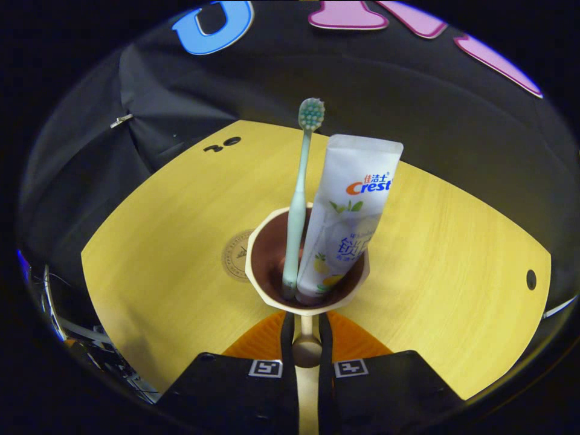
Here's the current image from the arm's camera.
The 3D distance between the surface at (145, 176) and the surface at (346, 257) comes to 40.8 inches.
Measured from the camera, the closer of the surface at (366, 195) and the surface at (200, 339) is the surface at (366, 195).
Between the surface at (201, 197) and the surface at (200, 339), the distance is 11.9 inches.
Along the camera's viewing axis, the surface at (178, 143) is 29.5 inches out.
The scene depth at the surface at (145, 176) is 29.8 inches.
The scene depth at the surface at (201, 197) is 14.8 inches.
The photo places the surface at (346, 257) at a depth of 4.0 inches.
The camera is separated from the surface at (298, 151) by 17.4 inches.
